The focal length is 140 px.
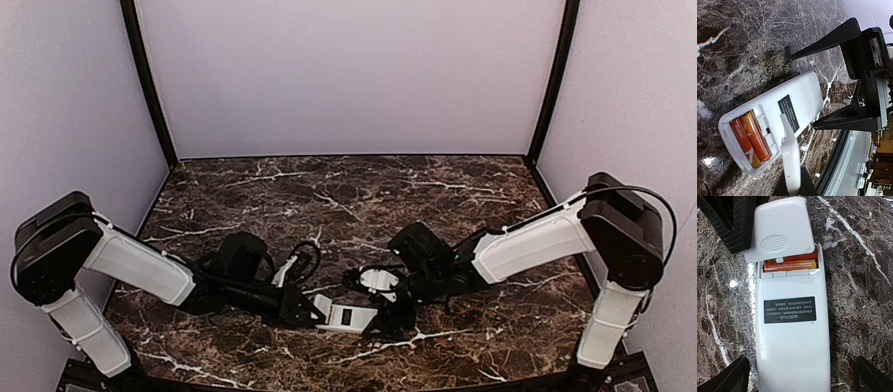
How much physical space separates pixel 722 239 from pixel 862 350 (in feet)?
0.437

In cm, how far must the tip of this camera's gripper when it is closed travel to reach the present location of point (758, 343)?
3.6

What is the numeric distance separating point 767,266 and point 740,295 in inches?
1.57

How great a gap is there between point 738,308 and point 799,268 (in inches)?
2.59

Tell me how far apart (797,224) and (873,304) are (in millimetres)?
89

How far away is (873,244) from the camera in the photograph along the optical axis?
0.394 feet

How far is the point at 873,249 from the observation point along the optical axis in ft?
0.390

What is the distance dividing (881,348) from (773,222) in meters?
0.125

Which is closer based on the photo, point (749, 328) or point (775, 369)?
point (775, 369)

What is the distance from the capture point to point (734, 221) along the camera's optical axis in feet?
0.233

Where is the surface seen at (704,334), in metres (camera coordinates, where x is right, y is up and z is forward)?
(-0.094, -0.042, 0.120)

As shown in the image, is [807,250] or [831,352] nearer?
[807,250]

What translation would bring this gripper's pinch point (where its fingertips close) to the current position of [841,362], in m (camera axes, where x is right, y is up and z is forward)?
(0.033, -0.003, 0.006)

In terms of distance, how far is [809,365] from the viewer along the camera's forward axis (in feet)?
0.282

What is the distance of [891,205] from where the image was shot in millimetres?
131

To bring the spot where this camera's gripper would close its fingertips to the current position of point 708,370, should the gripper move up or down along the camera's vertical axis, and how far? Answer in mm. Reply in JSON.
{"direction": "down", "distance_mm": 25}

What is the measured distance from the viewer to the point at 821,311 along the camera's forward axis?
0.308ft

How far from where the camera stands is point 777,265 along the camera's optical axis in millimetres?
110

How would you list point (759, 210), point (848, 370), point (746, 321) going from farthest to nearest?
point (746, 321), point (848, 370), point (759, 210)

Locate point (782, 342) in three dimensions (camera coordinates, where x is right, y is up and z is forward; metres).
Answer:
(-0.008, -0.033, 0.092)

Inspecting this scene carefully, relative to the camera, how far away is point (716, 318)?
4.81 inches

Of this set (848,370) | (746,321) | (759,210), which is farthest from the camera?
(746,321)

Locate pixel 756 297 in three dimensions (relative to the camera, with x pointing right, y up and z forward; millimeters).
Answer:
(-29, -2, 104)

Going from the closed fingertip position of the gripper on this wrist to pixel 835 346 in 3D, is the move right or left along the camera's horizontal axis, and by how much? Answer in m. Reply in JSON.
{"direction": "right", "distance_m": 0.028}

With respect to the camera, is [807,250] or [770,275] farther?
[770,275]

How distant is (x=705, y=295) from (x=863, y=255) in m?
0.166

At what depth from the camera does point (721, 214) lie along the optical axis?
0.075 m
